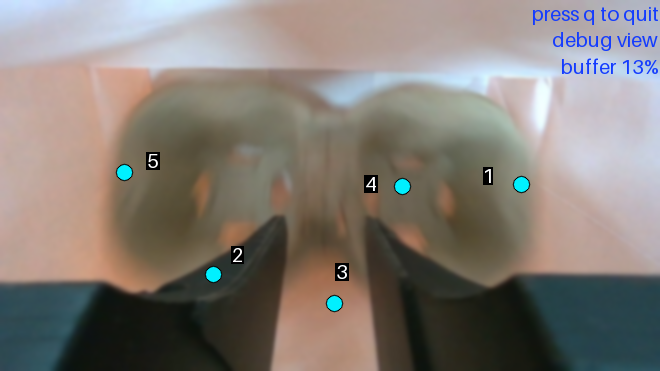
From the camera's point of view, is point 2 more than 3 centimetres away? yes
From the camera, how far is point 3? 17 centimetres
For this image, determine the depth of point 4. 17 centimetres
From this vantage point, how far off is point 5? 17 centimetres
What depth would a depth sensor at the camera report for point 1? 17 centimetres
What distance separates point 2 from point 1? 16 centimetres
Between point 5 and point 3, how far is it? 13 centimetres
